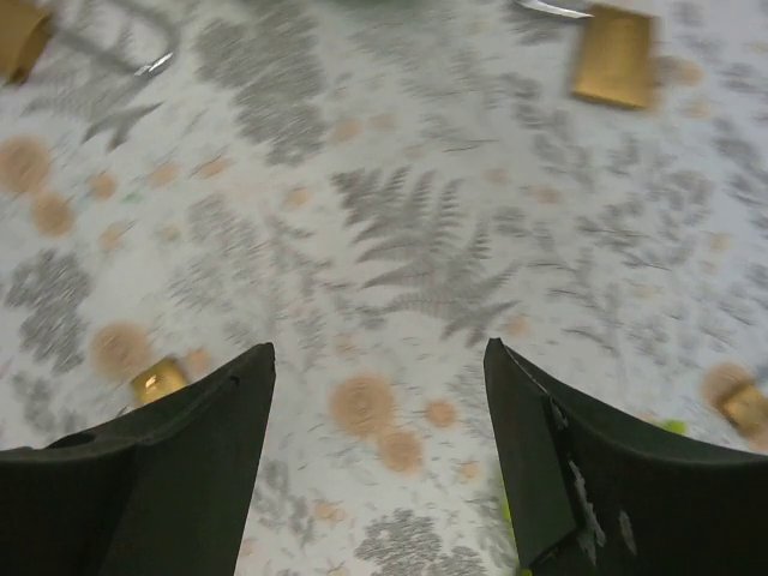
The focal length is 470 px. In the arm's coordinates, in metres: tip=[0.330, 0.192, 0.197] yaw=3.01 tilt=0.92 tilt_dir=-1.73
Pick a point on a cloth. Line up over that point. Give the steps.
Cloth: pixel (379, 348)
Where the gripper would land: (372, 332)
Offset right in the image ~ 0.005 m
Offset up in the image ~ -0.010 m
Image right, in the arm's axes = (cos(yaw), sin(yaw)) = (cos(3.01), sin(3.01)) = (-0.991, 0.131)
Image up, in the arm's axes = (-sin(yaw), cos(yaw)) = (-0.131, -0.991)
Move = offset right * image right + offset up * image up = 0.005 * (-0.991, 0.131) + (-0.010) * (-0.131, -0.991) = (-0.004, 0.011) m
New position = tip + move = (0.330, 0.192) + (-0.004, 0.011) = (0.326, 0.203) m
Length of the move = sqrt((-0.004)**2 + 0.011**2) = 0.012 m
Lined up to begin with (within 0.02 m)? 0.012 < 0.02, so yes
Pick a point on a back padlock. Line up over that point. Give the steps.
Back padlock: pixel (613, 57)
Where the gripper would land: (372, 332)
Offset right in the image ~ 0.165 m
Offset up in the image ~ 0.191 m
Image right, in the arm's axes = (cos(yaw), sin(yaw)) = (cos(3.01), sin(3.01)) = (-0.991, 0.131)
Image up, in the arm's axes = (-sin(yaw), cos(yaw)) = (-0.131, -0.991)
Move = offset right * image right + offset up * image up = 0.165 * (-0.991, 0.131) + 0.191 * (-0.131, -0.991) = (-0.189, -0.168) m
New position = tip + move = (0.330, 0.192) + (-0.189, -0.168) = (0.141, 0.024) m
Length of the move = sqrt((-0.189)**2 + (-0.168)**2) = 0.253 m
Lined up to begin with (within 0.02 m)? 0.253 >= 0.02, so no
